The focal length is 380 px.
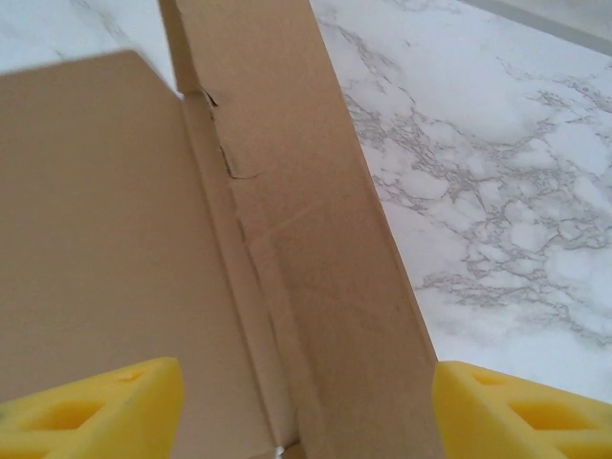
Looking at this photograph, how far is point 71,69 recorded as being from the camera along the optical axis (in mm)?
295

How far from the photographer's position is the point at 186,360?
0.26 meters

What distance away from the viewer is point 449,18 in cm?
34.0

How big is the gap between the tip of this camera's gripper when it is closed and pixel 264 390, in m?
0.18

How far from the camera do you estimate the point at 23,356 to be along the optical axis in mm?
249

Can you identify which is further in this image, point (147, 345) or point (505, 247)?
point (505, 247)

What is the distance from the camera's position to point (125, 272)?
0.876ft

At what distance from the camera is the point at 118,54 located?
0.989 feet

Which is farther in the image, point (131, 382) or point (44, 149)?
point (44, 149)

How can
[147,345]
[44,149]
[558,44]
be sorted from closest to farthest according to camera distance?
[147,345]
[44,149]
[558,44]

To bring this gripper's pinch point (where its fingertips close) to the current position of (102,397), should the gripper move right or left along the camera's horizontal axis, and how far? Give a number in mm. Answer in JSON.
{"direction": "left", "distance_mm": 39}

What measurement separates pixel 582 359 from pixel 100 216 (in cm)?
37.9

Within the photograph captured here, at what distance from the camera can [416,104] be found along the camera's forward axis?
31.8cm

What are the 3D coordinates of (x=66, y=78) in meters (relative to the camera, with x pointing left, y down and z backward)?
(0.188, -0.121, -0.293)

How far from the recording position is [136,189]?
11.02 inches

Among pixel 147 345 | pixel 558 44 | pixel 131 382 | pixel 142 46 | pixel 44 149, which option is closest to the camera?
pixel 131 382

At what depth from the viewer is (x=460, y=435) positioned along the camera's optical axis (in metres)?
0.08

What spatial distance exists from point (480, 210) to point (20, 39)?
0.39 m

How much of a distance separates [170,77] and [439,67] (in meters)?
0.23

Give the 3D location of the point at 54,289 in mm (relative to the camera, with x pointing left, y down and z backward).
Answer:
(175, 39, -260)

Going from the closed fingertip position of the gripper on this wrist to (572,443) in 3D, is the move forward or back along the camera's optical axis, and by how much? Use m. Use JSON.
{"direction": "back", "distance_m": 0.036}

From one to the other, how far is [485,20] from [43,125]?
0.39 metres

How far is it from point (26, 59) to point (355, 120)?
0.867ft

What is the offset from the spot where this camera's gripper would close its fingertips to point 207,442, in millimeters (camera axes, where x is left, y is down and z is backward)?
(66, 104, -156)

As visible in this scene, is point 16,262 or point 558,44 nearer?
point 16,262

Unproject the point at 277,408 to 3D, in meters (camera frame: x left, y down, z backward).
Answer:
(0.019, 0.121, -0.258)

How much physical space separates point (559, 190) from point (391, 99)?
0.16 metres
